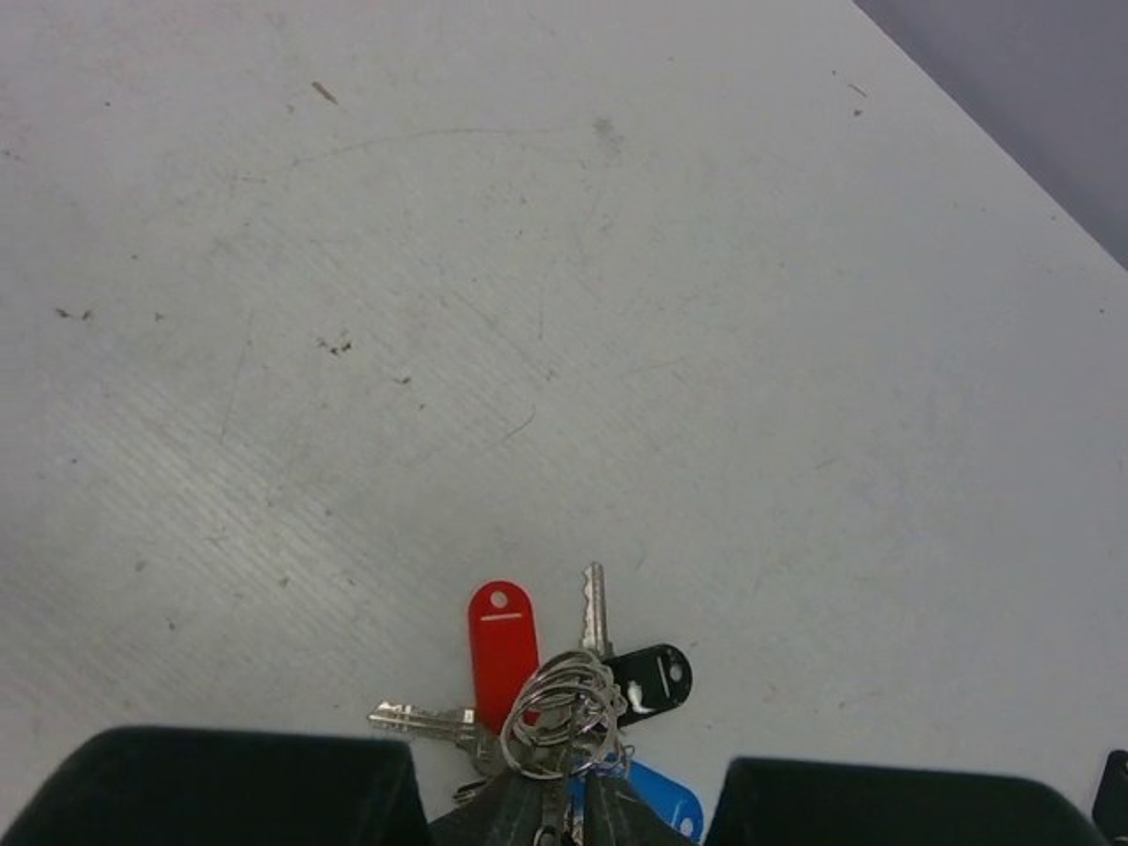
Width across the red-headed key, please. [millimeters]
21 mm.
How long is the red-headed key?
A. 99 mm
B. 40 mm
C. 156 mm
D. 62 mm
B
